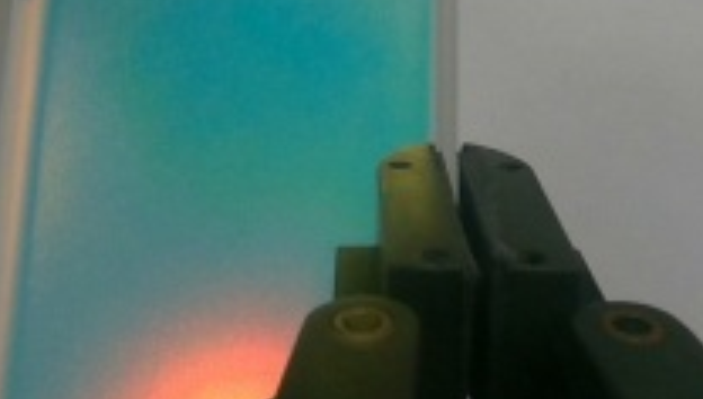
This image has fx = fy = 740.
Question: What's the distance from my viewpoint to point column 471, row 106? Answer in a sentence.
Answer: In camera coordinates, point column 471, row 106 has a depth of 10.3 in.

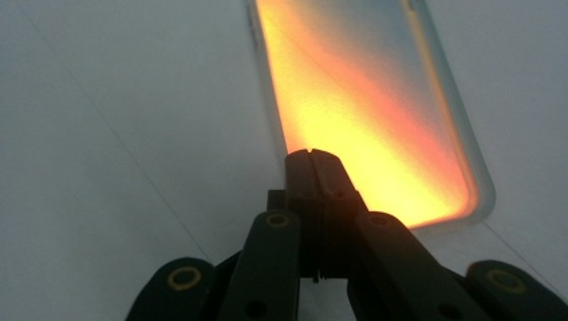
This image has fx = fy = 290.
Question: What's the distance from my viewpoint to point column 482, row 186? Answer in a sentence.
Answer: In camera coordinates, point column 482, row 186 has a depth of 4.5 in.

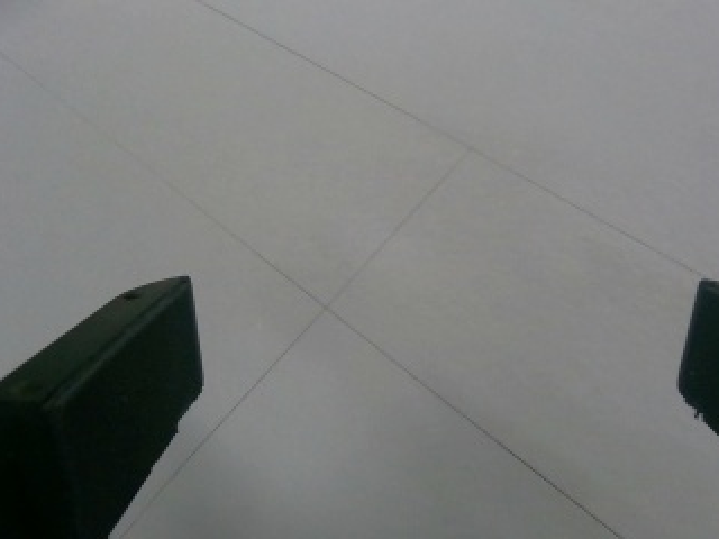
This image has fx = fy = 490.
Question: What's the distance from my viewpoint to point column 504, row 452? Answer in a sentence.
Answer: In camera coordinates, point column 504, row 452 has a depth of 6.1 in.

